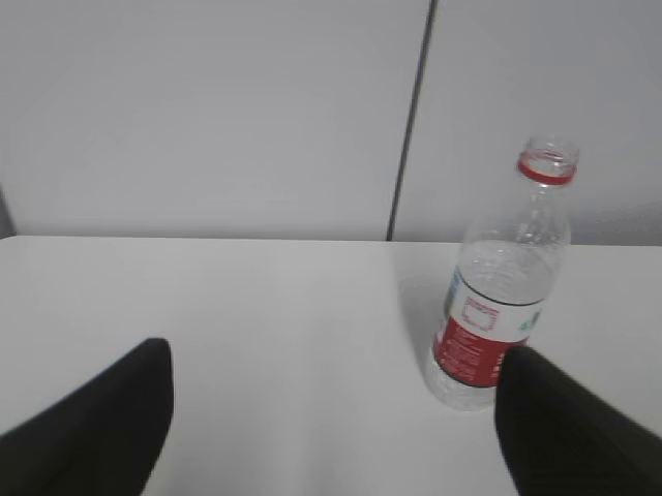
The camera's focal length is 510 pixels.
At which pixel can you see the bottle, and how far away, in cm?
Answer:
(x=497, y=300), 30.1cm
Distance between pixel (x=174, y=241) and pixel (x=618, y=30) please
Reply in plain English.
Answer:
The 3D distance between pixel (x=174, y=241) and pixel (x=618, y=30) comes to 47.3cm.
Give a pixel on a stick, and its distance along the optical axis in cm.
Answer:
I can't see the stick here.
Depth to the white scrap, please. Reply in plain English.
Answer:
I don't see the white scrap anywhere in the frame.
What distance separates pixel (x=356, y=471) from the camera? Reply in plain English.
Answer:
Along the camera's viewing axis, pixel (x=356, y=471) is 33.1cm out.
